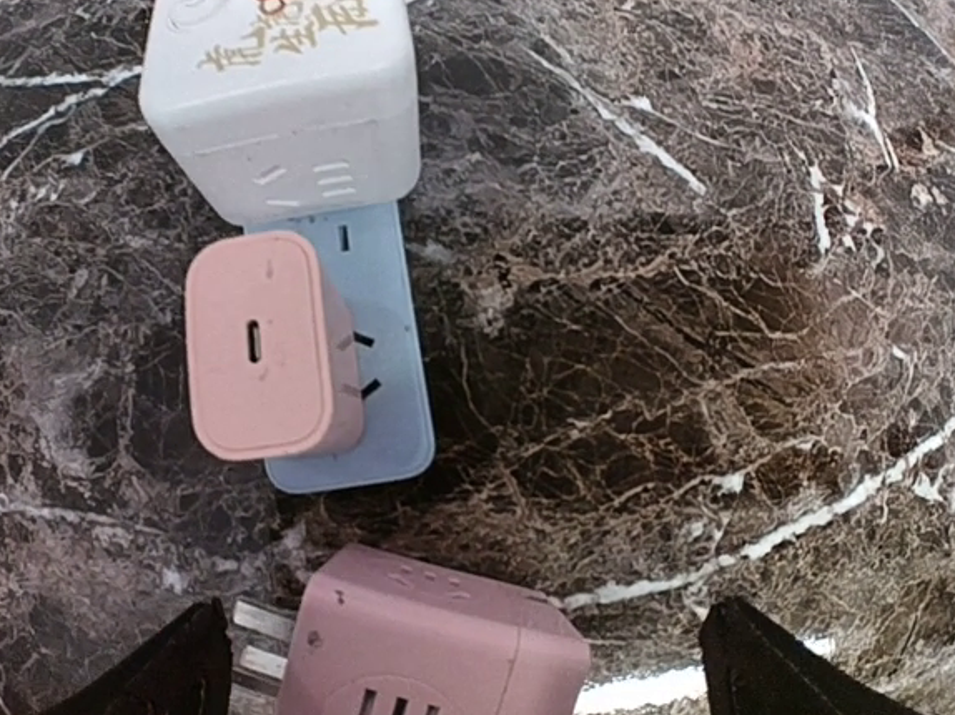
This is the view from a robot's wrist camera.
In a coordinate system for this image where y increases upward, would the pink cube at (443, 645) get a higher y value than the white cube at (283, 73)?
no
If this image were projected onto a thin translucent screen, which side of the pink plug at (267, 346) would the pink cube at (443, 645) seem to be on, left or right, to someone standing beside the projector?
right
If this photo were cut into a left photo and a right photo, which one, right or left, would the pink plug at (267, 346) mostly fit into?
left
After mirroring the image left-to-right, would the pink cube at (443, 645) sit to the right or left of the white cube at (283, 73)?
left
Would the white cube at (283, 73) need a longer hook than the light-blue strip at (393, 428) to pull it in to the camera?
no
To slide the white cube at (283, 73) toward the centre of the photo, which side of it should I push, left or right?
left
